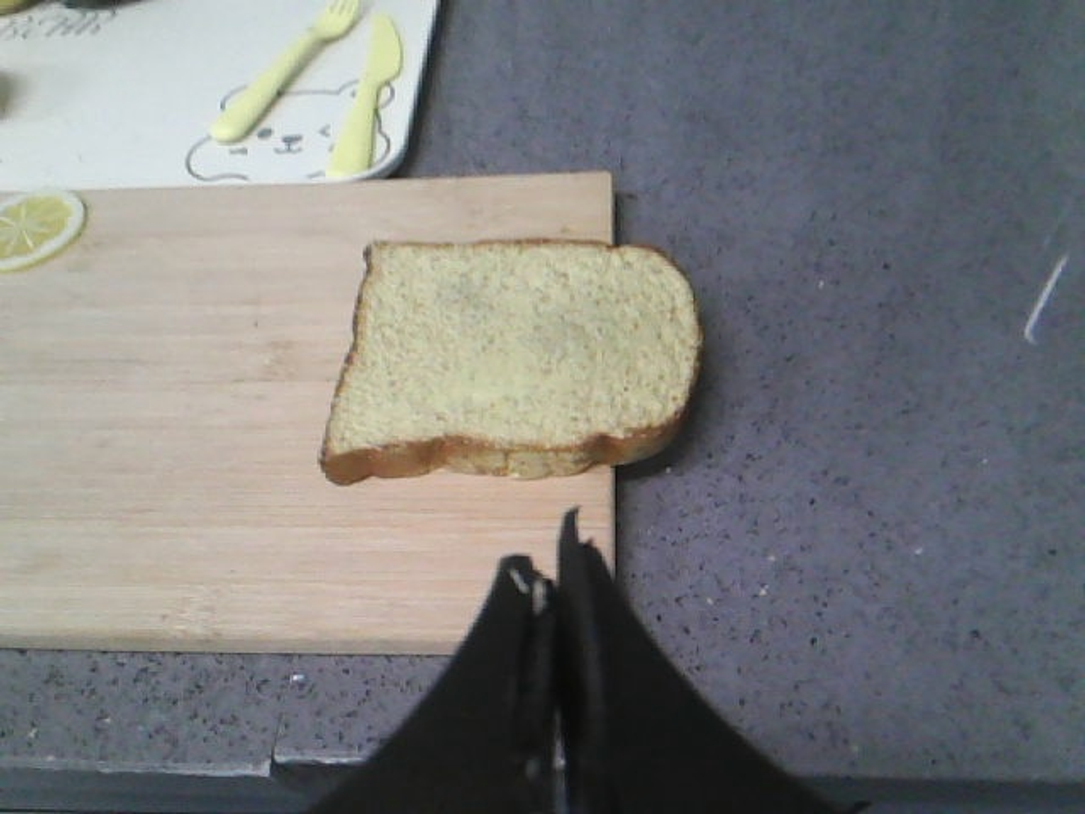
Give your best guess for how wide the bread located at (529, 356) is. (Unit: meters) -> 0.138 m
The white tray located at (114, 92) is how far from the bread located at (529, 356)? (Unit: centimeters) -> 35.9 cm
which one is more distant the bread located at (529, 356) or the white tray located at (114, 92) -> the white tray
